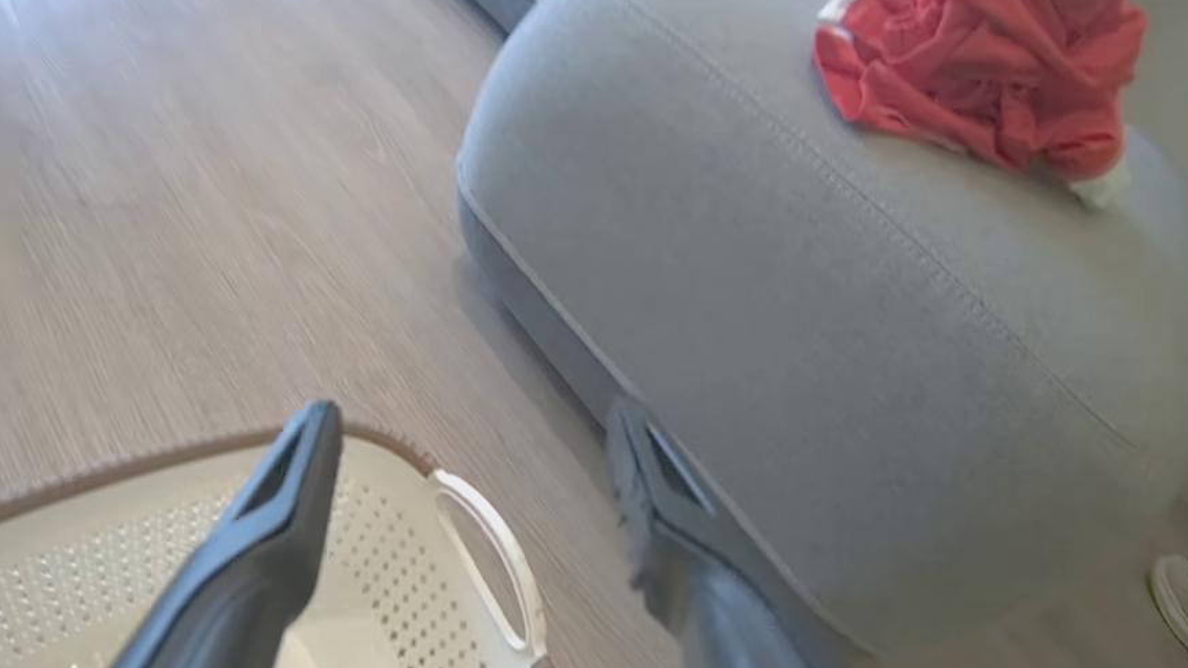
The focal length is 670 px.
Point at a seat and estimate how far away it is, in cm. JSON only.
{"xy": [860, 312], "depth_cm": 41.7}
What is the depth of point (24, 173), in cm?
60.0
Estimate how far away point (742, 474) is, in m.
0.496
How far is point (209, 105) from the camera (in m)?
0.748
